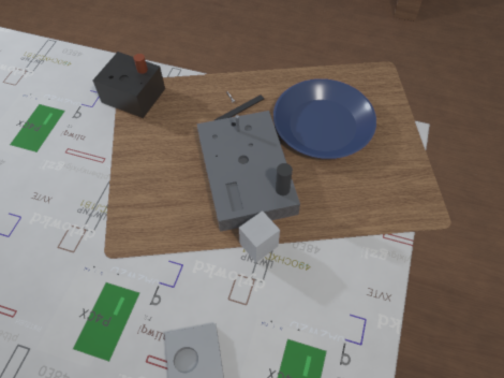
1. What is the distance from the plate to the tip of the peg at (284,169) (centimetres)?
6.2 cm
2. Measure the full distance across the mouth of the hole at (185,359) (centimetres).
3.7 cm
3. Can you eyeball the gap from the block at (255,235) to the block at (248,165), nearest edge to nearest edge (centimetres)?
1.0 cm
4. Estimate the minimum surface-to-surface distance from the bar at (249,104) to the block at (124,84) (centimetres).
13.4 cm
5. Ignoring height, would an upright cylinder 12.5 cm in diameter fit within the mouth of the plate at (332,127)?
yes
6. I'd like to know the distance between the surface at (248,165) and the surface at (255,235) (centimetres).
15.1 cm
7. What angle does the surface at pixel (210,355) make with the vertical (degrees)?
90 degrees
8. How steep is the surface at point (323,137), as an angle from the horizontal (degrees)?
0 degrees
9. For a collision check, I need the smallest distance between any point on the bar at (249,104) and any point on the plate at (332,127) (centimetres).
4.2 cm
